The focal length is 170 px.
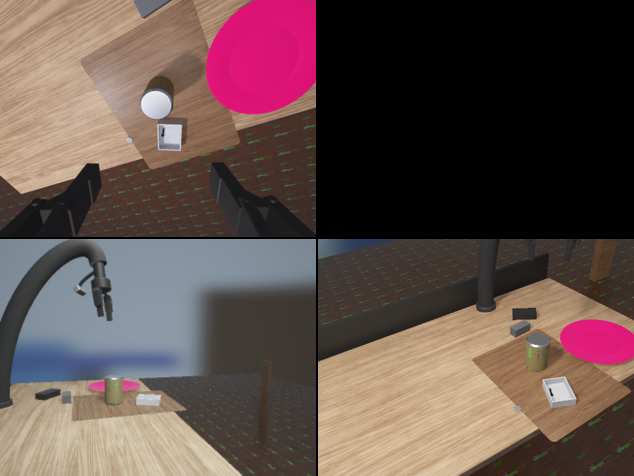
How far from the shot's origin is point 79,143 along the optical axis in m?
0.589

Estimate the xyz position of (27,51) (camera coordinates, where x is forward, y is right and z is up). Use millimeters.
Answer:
(454, -349, 180)

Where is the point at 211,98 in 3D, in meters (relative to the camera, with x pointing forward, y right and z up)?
(0.463, 0.147, 0.056)

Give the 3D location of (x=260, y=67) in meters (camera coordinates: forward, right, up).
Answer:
(0.410, 0.247, 0.123)

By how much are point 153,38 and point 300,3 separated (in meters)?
0.304

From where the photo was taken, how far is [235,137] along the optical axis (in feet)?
1.681

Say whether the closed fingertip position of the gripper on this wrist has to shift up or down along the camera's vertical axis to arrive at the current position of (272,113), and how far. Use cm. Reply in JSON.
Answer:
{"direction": "up", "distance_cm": 6.1}

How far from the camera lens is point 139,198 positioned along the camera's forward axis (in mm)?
1997

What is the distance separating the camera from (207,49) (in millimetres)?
407

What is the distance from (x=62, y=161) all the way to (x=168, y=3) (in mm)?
619

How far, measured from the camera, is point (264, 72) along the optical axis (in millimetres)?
415

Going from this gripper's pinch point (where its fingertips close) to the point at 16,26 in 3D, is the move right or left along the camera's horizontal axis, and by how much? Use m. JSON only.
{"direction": "left", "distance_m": 0.352}

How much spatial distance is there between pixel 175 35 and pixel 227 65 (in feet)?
0.475

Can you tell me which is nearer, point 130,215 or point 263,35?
point 263,35

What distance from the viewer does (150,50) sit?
1.383 ft

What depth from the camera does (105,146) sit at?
1.910ft

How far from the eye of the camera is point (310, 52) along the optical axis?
0.379 metres

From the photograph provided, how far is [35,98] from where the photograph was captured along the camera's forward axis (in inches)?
20.50

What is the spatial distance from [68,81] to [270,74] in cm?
53.2

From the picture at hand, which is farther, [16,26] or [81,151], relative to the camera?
[81,151]

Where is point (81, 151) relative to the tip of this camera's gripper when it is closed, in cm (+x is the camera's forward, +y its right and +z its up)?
(46.4, -27.1, -7.0)

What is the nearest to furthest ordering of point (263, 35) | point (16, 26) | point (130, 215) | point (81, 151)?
point (263, 35)
point (16, 26)
point (81, 151)
point (130, 215)

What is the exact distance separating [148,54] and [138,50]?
29 mm

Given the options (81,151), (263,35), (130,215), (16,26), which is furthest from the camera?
(130,215)

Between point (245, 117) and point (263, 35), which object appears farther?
point (245, 117)

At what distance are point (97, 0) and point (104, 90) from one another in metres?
0.211

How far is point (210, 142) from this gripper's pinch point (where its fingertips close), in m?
0.425
